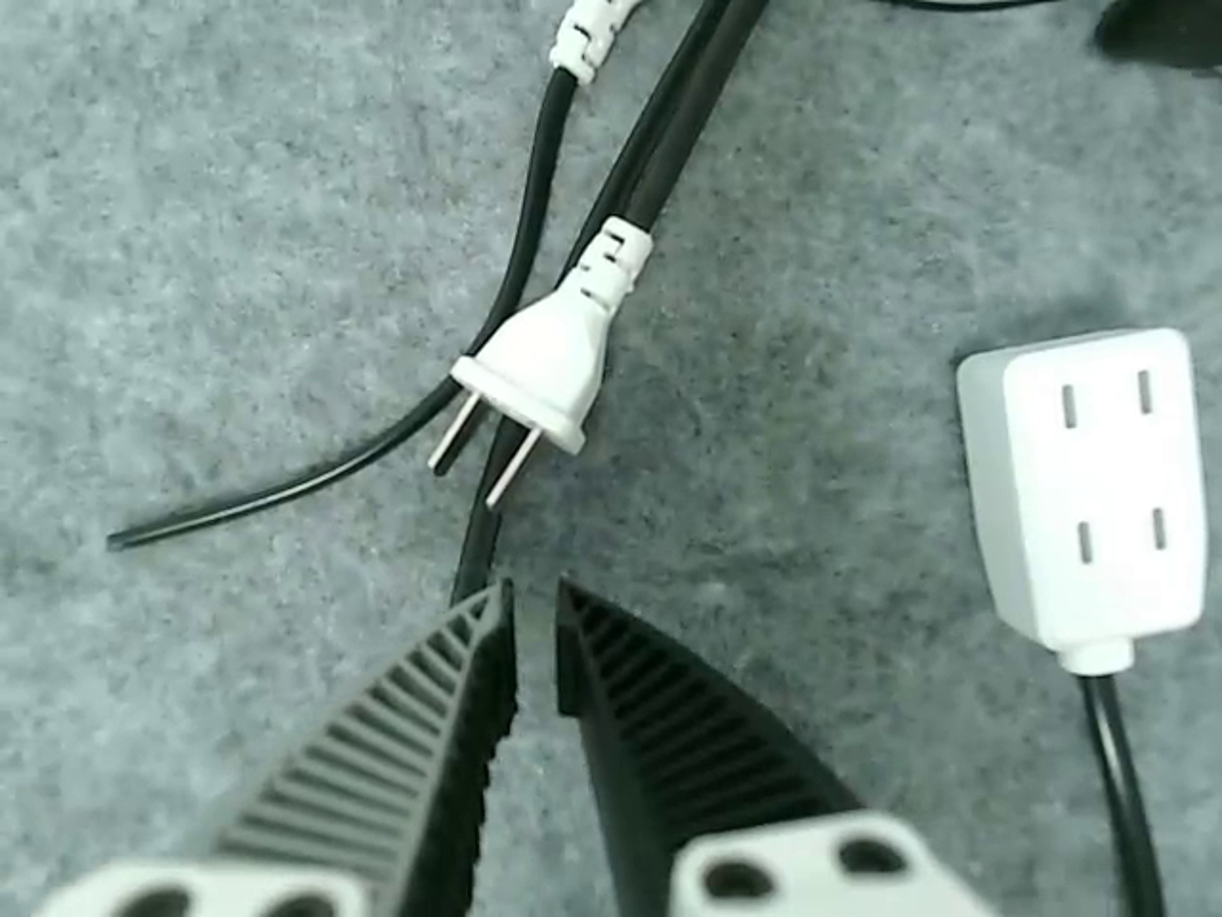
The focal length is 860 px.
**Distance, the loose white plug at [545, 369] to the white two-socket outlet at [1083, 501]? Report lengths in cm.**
7.5 cm

